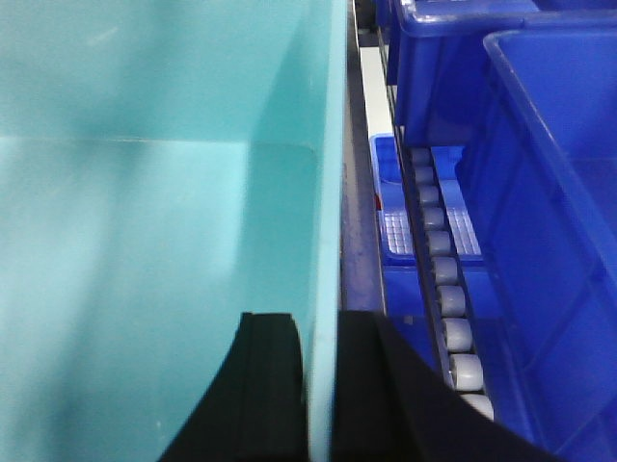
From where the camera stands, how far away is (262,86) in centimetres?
20.1

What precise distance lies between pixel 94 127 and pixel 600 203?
525mm

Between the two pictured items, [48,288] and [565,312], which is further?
[565,312]

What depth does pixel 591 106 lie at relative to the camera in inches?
20.16

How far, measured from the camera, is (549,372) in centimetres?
36.1

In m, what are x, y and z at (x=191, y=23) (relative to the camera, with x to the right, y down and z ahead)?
(-0.046, -0.076, 0.188)

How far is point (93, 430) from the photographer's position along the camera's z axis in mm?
197

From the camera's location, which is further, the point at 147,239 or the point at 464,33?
the point at 464,33

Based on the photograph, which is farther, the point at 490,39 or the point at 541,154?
the point at 490,39

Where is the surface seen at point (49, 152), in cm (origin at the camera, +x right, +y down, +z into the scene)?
(-12.0, -3.0, 22.3)

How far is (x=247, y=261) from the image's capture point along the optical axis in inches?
8.00

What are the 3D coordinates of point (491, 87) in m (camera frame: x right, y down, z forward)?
(0.166, -0.117, 0.434)

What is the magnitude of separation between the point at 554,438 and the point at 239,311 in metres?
0.281

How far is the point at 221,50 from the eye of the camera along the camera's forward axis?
7.52 inches

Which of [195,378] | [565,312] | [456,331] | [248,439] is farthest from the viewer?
[456,331]

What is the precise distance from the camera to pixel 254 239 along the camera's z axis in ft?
0.677

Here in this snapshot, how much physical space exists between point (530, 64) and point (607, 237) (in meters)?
0.275

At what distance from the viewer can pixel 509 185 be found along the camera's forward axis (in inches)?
16.47

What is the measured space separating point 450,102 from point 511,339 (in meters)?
0.273

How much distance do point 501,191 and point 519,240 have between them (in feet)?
0.169

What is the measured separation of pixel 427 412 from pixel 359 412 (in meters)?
0.013

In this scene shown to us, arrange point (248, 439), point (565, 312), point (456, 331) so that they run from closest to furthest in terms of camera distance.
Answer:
point (248, 439), point (565, 312), point (456, 331)

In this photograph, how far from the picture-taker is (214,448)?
0.072m
